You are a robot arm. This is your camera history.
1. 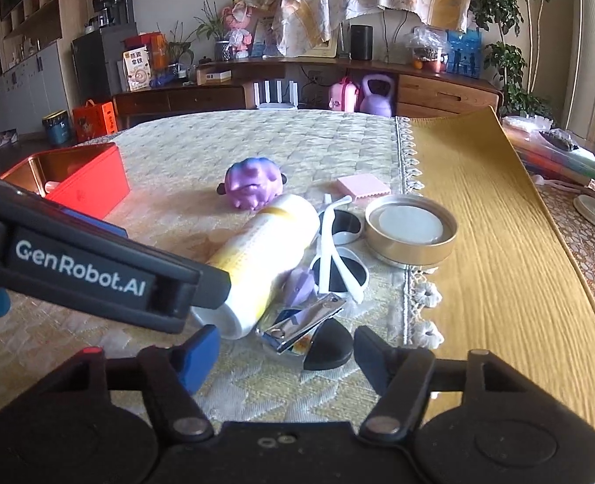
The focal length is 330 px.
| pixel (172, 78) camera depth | 198.7 centimeters |
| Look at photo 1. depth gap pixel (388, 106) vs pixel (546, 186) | 112.0 centimeters |
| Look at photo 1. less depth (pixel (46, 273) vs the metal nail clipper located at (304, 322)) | pixel (46, 273) |
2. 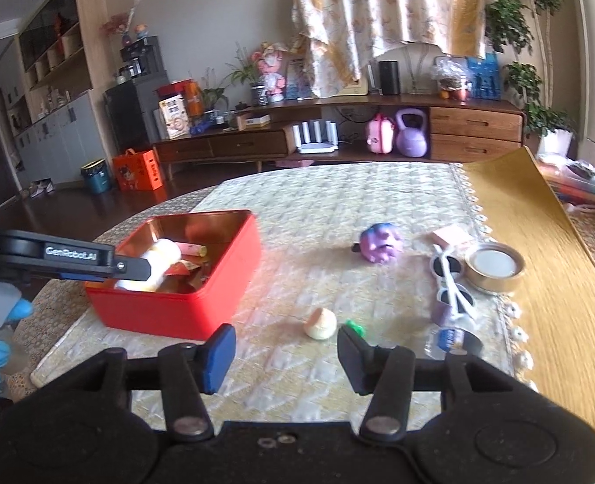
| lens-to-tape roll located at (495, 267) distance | 32.5 centimeters |
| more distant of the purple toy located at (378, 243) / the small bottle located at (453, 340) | the purple toy |
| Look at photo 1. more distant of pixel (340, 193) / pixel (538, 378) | pixel (340, 193) |
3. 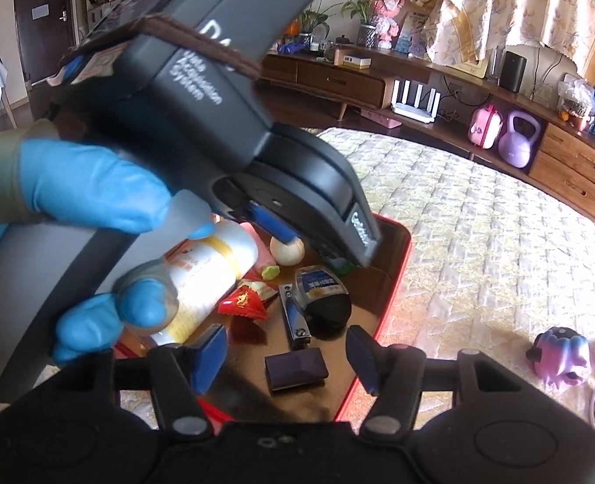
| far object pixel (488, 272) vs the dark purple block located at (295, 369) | pixel (488, 272) |
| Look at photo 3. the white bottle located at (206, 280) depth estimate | 20.7 centimeters |
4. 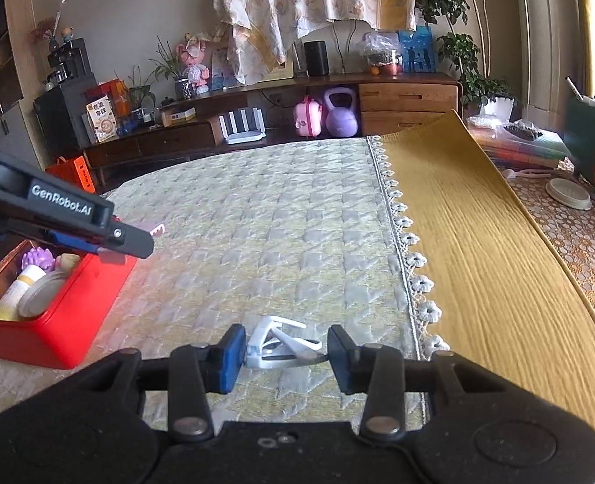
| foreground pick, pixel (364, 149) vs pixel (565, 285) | pixel (565, 285) |
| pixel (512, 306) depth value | 23.6 centimeters |
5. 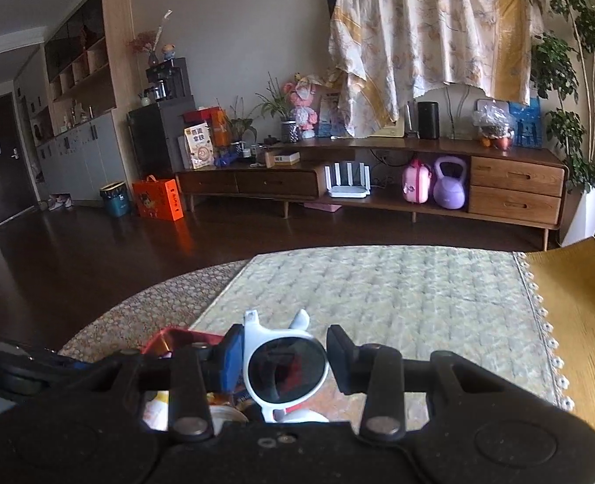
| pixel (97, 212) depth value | 298.3 centimeters |
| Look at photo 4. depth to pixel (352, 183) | 46.2 centimeters |
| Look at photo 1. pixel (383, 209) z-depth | 26.6 centimeters |
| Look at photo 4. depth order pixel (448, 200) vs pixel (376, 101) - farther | pixel (376, 101) |
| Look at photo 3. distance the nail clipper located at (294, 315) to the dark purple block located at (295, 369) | 4.3 centimeters |
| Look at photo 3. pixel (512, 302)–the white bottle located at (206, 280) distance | 27.8 centimeters |
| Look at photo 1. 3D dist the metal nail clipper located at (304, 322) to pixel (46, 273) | 13.5 centimeters |
